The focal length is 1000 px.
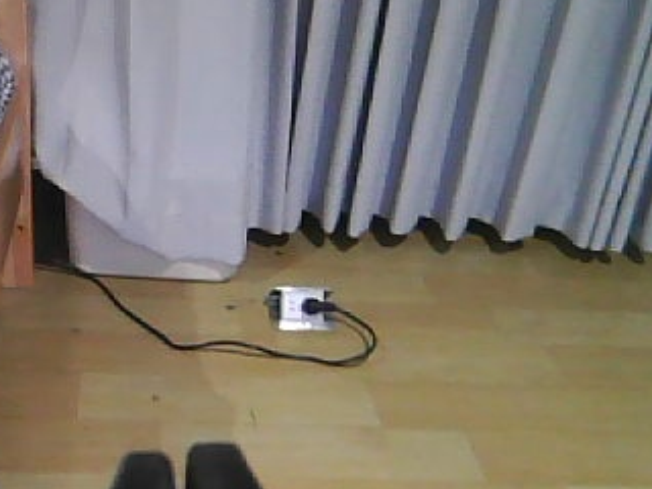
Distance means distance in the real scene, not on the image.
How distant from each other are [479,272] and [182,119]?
2.417 feet

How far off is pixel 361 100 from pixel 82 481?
0.97m

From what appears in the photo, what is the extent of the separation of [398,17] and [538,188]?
1.641 ft

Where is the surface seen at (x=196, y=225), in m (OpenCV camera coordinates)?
(-0.243, -0.037, 1.905)

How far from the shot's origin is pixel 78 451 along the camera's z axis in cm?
150.1

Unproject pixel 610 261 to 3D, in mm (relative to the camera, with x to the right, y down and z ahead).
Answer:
(602, 39, 2299)

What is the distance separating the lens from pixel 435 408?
1.74m

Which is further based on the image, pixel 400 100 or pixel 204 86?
pixel 400 100

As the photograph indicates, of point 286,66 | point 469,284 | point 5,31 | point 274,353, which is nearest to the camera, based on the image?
point 5,31

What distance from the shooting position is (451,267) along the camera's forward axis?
7.174ft

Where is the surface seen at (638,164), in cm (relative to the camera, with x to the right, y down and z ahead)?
(62.2, -16.1, 217.4)

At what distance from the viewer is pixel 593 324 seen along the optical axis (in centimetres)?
205.5

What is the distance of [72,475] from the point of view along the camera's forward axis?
4.766 ft

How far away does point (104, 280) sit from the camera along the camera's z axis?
195.4cm

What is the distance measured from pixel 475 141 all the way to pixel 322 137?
0.30 metres

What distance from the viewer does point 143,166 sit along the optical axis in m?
1.80

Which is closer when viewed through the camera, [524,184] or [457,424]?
[457,424]

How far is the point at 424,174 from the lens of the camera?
215.5 cm

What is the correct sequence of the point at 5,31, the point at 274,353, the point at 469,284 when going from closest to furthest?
1. the point at 5,31
2. the point at 274,353
3. the point at 469,284

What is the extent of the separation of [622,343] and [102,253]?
99.9 cm

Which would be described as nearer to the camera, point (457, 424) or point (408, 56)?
point (457, 424)

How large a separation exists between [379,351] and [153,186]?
510 mm

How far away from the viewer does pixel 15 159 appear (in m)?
1.65
